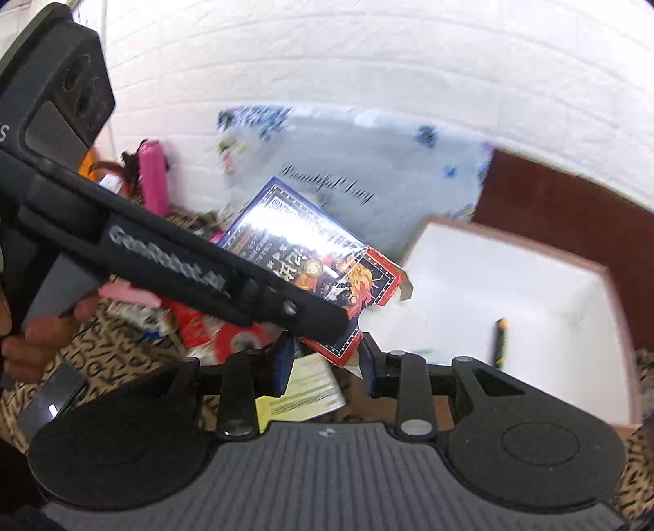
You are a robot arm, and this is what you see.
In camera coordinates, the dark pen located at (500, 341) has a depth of 34.9 cm.
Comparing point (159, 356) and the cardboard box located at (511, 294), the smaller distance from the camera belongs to point (159, 356).
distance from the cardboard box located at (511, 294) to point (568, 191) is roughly 18.1 cm
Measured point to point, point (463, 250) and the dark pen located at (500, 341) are 14.1 cm apart.
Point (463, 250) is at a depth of 41.2 cm.
